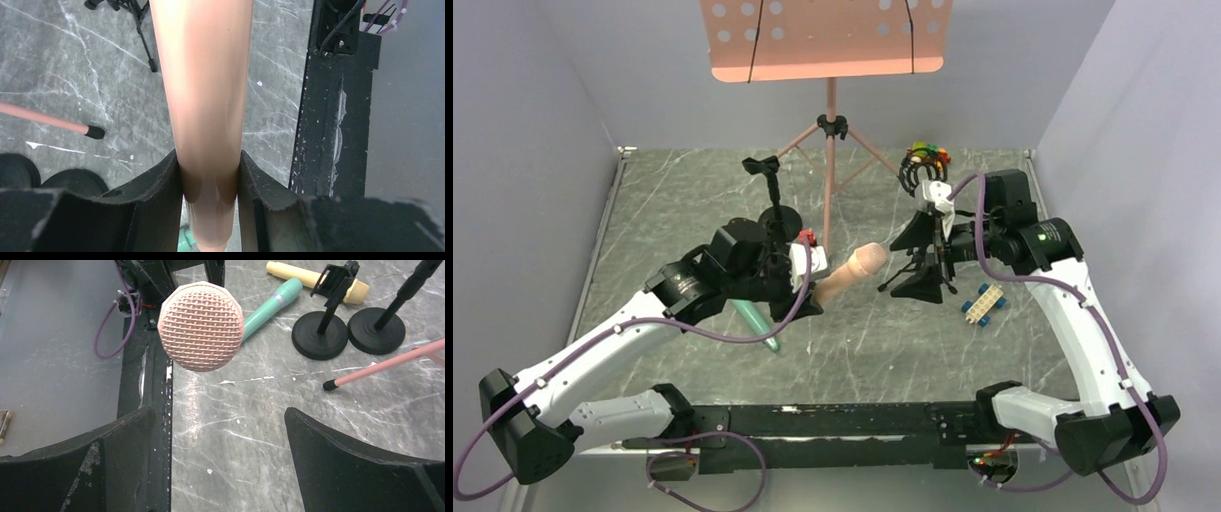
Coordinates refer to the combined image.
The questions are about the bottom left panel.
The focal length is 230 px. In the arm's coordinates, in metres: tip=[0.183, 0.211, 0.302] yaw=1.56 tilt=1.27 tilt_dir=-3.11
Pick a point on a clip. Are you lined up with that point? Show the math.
Clip: at (336, 278)
Spot straight below the gripper: (243, 456)
Offset right in the picture: about 0.146 m
Offset up in the picture: about 0.220 m
Picture right, in the arm's axes = (cos(yaw), sin(yaw)) = (cos(1.56), sin(1.56)) = (0.011, 1.000)
Picture up, in the arm's axes = (-sin(yaw), cos(yaw)) = (-1.000, 0.011)
Move = offset right * picture right + offset up * picture up = 0.146 * (0.011, 1.000) + 0.220 * (-1.000, 0.011) = (-0.218, 0.148) m
Goal = tip + move = (0.183, 0.211) + (-0.218, 0.148) = (-0.035, 0.359) m
Distance to move = sqrt((-0.218)^2 + 0.148^2) = 0.263 m
Lined up (within 0.02 m)? 0.263 >= 0.02, so no
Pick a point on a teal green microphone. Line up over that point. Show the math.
Teal green microphone: at (270, 307)
Spot straight below the gripper: (243, 456)
Offset right in the picture: about 0.068 m
Offset up in the picture: about 0.305 m
Picture right, in the arm's axes = (cos(yaw), sin(yaw)) = (cos(1.56), sin(1.56)) = (0.011, 1.000)
Picture up, in the arm's axes = (-sin(yaw), cos(yaw)) = (-1.000, 0.011)
Move = offset right * picture right + offset up * picture up = 0.068 * (0.011, 1.000) + 0.305 * (-1.000, 0.011) = (-0.304, 0.071) m
Goal = tip + move = (0.183, 0.211) + (-0.304, 0.071) = (-0.121, 0.282) m
Distance to move = sqrt((-0.304)^2 + 0.071^2) = 0.312 m
Lined up before the move (within 0.02 m)? 0.312 >= 0.02, so no
